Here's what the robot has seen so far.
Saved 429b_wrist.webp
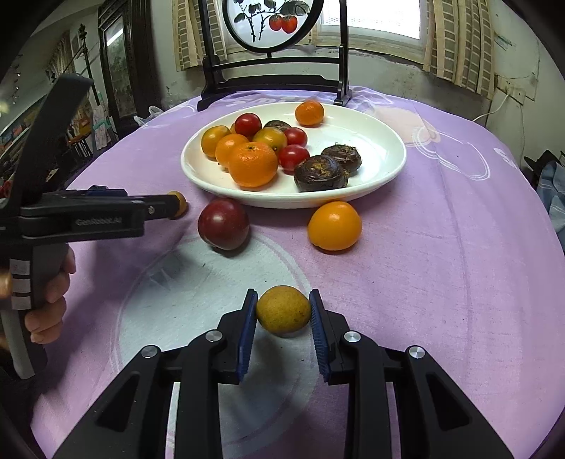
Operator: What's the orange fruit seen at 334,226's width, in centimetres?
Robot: 4 cm
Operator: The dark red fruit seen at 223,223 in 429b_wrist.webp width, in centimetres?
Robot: 4 cm
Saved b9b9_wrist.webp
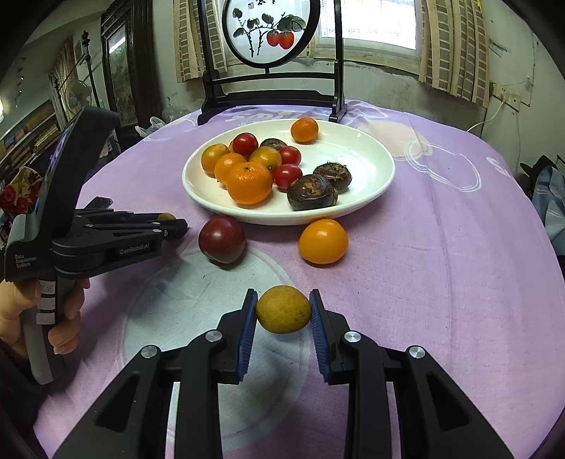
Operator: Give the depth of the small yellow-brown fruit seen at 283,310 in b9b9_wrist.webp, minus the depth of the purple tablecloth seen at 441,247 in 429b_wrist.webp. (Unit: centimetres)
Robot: -5 cm
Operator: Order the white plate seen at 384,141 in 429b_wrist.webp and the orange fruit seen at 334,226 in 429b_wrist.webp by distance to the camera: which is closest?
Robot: the orange fruit
